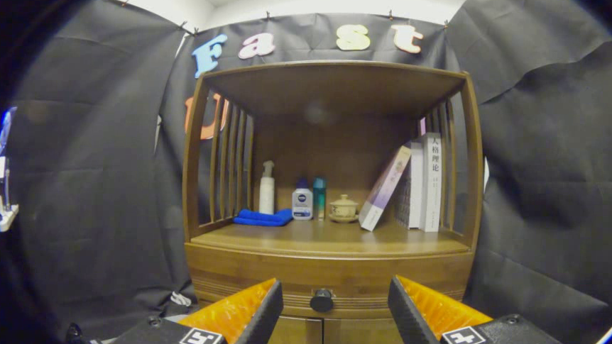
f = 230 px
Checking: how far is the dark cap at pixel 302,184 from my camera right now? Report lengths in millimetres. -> Approximately 661 mm.
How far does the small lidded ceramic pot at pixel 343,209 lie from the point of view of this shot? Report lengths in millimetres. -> About 593 mm from the camera.
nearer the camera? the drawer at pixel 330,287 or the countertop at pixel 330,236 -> The nearer one is the drawer.
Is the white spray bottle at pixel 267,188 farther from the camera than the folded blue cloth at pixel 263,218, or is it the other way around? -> The white spray bottle sits farther back.
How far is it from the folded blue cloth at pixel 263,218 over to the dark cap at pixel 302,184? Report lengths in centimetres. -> 16.8 cm
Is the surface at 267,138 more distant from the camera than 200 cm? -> nope
